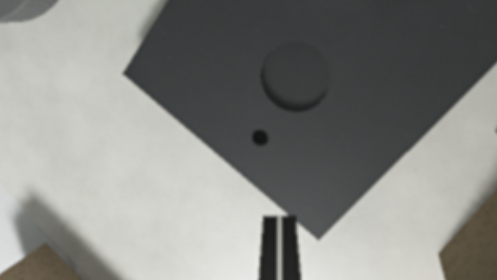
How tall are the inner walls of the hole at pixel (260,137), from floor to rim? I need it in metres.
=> 0.008 metres
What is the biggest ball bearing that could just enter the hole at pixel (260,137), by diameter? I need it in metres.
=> 0.009 metres
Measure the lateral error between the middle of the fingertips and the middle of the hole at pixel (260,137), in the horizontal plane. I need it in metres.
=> 0.030 metres
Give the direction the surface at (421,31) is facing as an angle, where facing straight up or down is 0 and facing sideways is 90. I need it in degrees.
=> 0°
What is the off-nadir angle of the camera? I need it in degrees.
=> 24°
